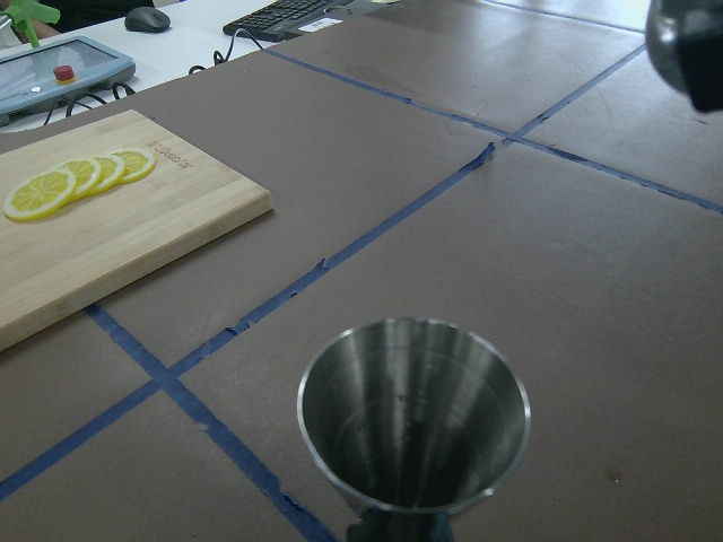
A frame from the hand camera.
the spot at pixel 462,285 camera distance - 14.3 in
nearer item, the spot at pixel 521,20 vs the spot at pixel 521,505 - the spot at pixel 521,505
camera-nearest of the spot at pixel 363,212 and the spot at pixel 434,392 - the spot at pixel 434,392
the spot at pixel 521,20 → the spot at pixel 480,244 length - 22.4 in
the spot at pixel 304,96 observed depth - 24.1 in
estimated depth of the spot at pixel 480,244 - 15.6 in
